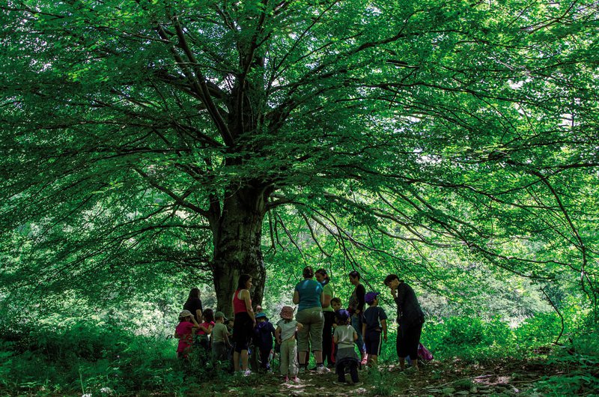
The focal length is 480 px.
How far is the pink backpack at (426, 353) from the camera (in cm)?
828.1
